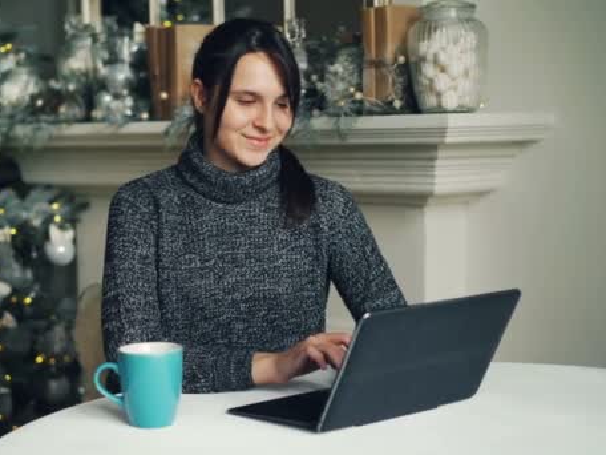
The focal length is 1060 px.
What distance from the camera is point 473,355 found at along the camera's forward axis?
125cm

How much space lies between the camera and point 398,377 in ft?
3.81

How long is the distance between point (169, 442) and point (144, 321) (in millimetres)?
420

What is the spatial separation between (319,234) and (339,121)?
0.52 m

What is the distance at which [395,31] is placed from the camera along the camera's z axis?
2178 millimetres

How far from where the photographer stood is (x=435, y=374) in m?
1.21

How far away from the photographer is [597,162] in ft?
6.89

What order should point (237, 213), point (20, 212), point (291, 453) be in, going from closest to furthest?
point (291, 453), point (237, 213), point (20, 212)

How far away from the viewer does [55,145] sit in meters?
2.91

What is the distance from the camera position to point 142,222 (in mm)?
1616

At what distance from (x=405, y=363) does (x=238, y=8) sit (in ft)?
5.72

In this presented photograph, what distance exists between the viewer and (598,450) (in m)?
1.08

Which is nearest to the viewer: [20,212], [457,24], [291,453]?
[291,453]

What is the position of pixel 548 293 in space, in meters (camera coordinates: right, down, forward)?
(0.51, 0.14, 2.20)

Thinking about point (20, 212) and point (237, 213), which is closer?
point (237, 213)

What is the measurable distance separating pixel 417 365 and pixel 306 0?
149 cm

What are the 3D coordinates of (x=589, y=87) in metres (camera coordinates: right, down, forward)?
(0.56, -0.28, 2.10)

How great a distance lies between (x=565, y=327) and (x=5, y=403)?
1.47m

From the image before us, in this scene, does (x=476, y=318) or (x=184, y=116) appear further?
(x=184, y=116)

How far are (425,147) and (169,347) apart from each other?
1049 millimetres

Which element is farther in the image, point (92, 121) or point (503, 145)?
point (92, 121)

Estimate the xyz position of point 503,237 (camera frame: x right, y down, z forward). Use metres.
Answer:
(0.42, 0.02, 2.25)

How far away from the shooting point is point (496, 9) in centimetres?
220
